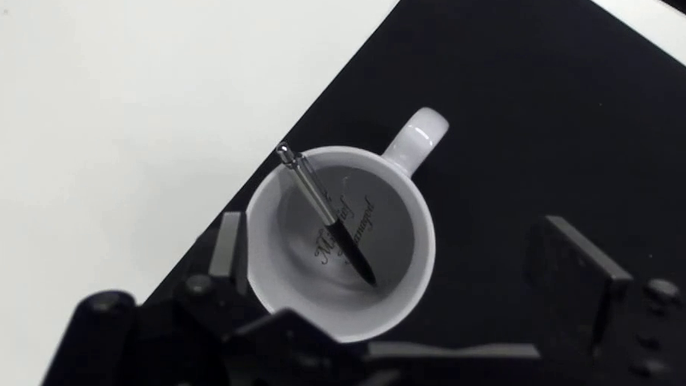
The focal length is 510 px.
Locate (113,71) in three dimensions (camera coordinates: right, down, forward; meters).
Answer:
(-0.165, -0.087, 0.350)

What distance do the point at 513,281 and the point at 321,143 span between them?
0.14 meters

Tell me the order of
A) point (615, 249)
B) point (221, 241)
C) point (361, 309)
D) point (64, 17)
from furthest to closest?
point (64, 17)
point (615, 249)
point (361, 309)
point (221, 241)

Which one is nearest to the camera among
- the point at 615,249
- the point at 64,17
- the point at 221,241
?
the point at 221,241

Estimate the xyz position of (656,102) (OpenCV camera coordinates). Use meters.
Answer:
(0.181, -0.054, 0.321)

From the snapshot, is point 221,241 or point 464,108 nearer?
point 221,241

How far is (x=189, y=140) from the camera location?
0.34 metres

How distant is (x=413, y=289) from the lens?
23.4 cm

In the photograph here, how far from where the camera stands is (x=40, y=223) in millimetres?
353

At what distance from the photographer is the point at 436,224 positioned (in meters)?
0.33

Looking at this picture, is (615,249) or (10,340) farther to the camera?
(10,340)

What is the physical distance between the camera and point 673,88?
1.051 feet

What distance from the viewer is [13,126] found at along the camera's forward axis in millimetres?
356

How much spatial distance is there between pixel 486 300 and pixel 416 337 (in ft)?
0.16

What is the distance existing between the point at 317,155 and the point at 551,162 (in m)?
0.16

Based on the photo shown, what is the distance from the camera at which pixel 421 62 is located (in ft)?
1.09

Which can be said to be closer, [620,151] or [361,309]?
[361,309]

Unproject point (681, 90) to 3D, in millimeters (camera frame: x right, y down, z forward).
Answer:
(194, -60, 320)

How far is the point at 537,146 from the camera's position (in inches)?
12.83

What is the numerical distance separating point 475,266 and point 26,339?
31.5 centimetres

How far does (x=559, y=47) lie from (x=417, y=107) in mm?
90

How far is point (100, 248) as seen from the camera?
34.9 centimetres

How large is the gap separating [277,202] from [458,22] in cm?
16.4
